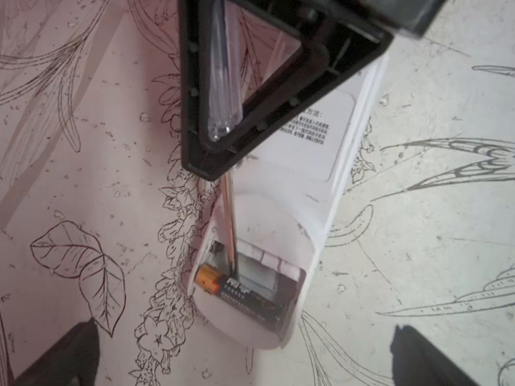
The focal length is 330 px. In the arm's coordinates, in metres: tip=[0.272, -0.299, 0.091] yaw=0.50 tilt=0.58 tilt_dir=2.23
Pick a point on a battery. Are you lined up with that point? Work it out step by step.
Battery: pixel (220, 284)
Where the gripper would land: (255, 281)
Offset right in the picture ≈ -0.017 m
Offset up in the picture ≈ -0.001 m
Picture right, in the arm's axes = (cos(yaw), sin(yaw)) = (cos(0.50), sin(0.50)) = (0.878, 0.479)
Picture up, in the arm's axes = (-sin(yaw), cos(yaw)) = (-0.479, 0.878)
Move = offset right × picture right + offset up × picture up = -0.017 × (0.878, 0.479) + (-0.001) × (-0.479, 0.878) = (-0.014, -0.009) m
New position = tip + move = (0.272, -0.299) + (-0.014, -0.009) = (0.258, -0.308) m
Distance to move = √((-0.014)² + (-0.009)²) = 0.017 m
Lined up (within 0.02 m)? 0.017 < 0.02, so yes
